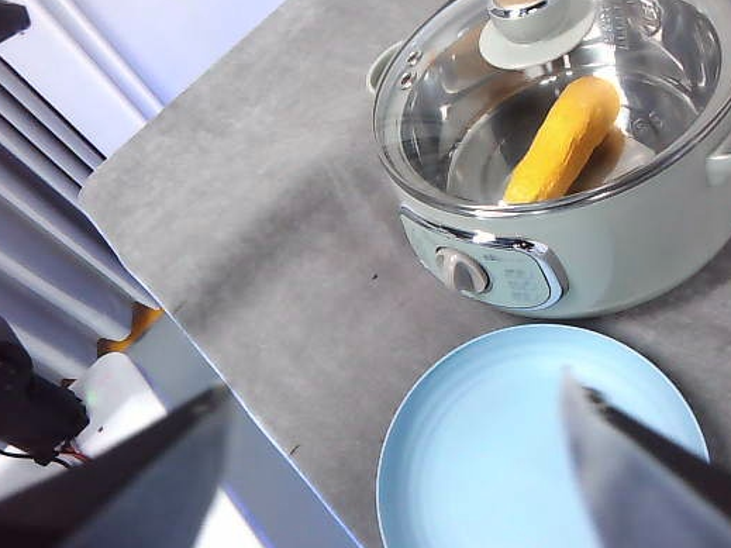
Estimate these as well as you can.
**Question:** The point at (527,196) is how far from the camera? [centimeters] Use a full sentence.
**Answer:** The camera is separated from the point at (527,196) by 41.7 centimeters.

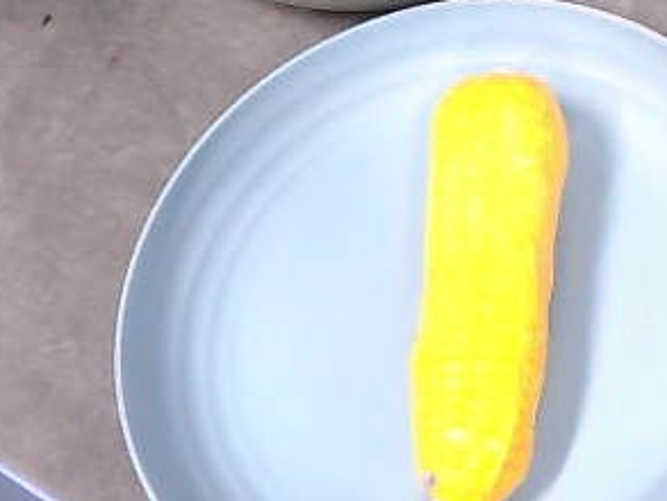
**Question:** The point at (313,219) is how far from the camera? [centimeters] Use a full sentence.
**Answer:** The camera is separated from the point at (313,219) by 33.8 centimeters.

